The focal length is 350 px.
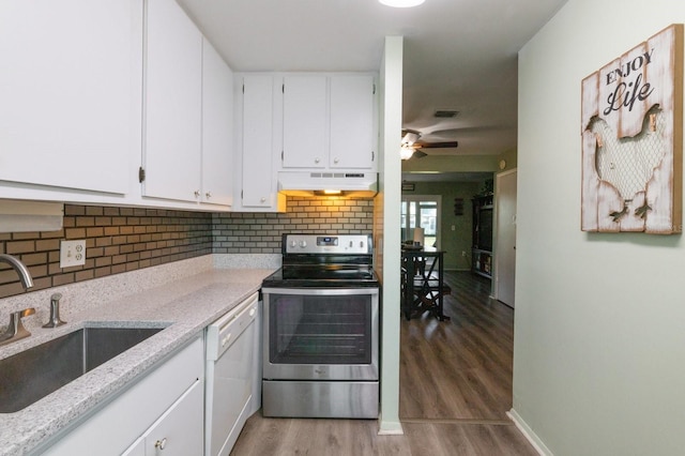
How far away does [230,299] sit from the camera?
176 centimetres

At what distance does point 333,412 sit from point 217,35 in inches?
95.6

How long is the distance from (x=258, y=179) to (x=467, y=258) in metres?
7.68

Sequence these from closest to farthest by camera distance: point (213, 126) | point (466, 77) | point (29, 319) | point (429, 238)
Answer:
point (29, 319), point (213, 126), point (466, 77), point (429, 238)

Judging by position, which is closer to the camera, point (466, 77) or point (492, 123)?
point (466, 77)

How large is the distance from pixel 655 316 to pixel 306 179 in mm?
2022

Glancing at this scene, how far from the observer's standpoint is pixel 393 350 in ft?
6.95

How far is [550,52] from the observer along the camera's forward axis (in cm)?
189

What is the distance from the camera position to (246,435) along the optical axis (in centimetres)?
208

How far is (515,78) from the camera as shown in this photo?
8.91 feet

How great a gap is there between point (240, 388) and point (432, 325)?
9.53 ft

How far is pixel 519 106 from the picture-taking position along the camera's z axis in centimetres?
227

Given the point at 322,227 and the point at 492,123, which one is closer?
the point at 322,227

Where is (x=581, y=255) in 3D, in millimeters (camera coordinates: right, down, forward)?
(1114, 127, 1623)

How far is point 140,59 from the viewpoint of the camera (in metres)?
1.43

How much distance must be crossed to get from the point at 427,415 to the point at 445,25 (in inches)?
94.1

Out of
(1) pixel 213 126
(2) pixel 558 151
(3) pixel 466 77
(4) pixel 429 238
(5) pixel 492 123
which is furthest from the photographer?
(4) pixel 429 238

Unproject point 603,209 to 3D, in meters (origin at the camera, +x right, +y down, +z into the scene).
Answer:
(1.08, -0.08, 1.44)

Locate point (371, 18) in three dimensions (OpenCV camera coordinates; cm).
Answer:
(16, -113, 189)

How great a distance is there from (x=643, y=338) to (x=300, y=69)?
245 centimetres

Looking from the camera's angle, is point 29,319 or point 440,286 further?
point 440,286

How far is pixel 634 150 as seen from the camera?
129 centimetres

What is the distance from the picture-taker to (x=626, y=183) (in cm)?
132
